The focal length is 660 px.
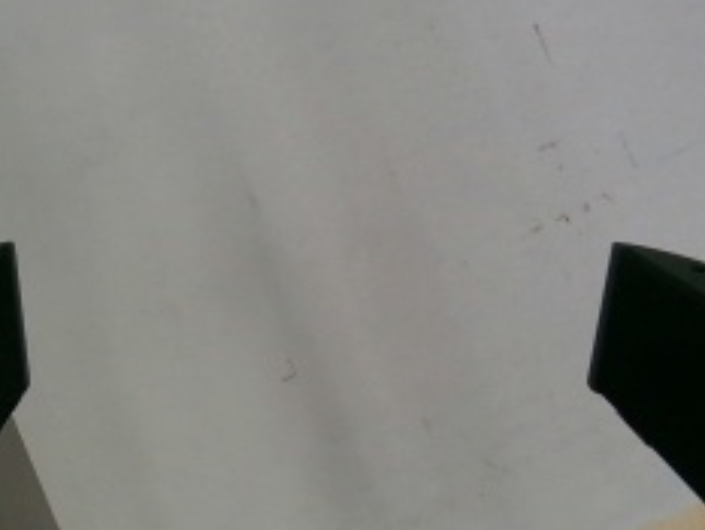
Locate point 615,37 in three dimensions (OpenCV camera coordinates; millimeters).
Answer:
(97, -85, 260)

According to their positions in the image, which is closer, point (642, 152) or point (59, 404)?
point (59, 404)

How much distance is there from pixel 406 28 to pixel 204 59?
0.077 m

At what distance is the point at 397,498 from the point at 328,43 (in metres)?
0.168

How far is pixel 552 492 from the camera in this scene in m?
0.255

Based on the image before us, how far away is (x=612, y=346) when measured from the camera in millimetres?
106

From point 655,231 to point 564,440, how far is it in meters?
0.084

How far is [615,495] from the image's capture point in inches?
10.19

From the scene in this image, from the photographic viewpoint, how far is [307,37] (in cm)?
24.2

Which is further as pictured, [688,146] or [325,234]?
[688,146]

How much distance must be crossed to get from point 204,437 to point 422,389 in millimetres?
81

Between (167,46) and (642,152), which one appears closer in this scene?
(167,46)

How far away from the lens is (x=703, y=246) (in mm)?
264

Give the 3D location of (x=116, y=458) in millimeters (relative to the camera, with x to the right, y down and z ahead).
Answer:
(-86, 71, 232)

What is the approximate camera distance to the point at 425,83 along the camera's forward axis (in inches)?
9.80

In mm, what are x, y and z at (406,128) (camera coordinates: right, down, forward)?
(19, -51, 248)

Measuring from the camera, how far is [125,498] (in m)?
0.232

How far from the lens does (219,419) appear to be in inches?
9.35

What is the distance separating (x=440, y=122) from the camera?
0.820ft

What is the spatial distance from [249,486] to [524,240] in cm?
13.5

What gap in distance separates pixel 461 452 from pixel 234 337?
9.2cm
